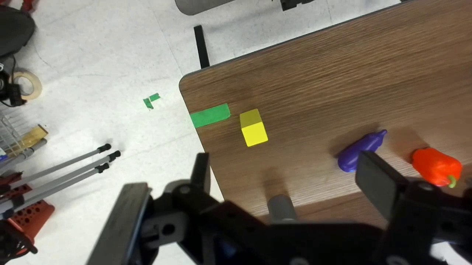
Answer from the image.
Prompt: What's the actual width across the block at pixel (x=253, y=129)? I need it in meters. Just the number.
Response: 0.029

Prompt: camera to the block at pixel (x=253, y=129) distance pls
I need it in meters. Just the number.
Response: 0.359

